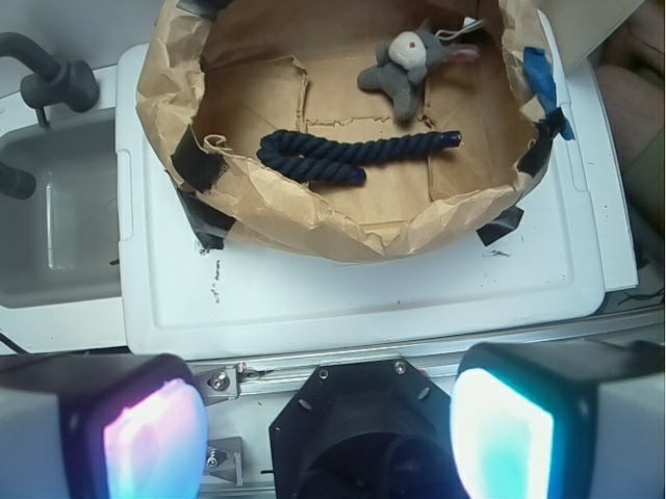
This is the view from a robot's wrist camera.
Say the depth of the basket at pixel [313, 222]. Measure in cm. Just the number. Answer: 16.9
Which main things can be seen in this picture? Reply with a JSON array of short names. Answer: ["brown paper container", "gray stuffed animal", "dark blue rope", "sink", "faucet", "white lid", "black gripper parts"]
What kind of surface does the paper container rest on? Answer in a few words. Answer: A flat white lid or board
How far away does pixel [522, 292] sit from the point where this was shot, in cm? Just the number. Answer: 27.5
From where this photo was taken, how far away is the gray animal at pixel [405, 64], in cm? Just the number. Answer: 25.4
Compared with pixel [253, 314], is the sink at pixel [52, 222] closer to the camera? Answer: No
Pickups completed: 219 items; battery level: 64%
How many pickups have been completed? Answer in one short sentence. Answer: 219 items have been picked up.
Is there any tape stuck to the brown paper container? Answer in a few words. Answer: Yes, there is.
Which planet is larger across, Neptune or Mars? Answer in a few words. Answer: Neptune is larger
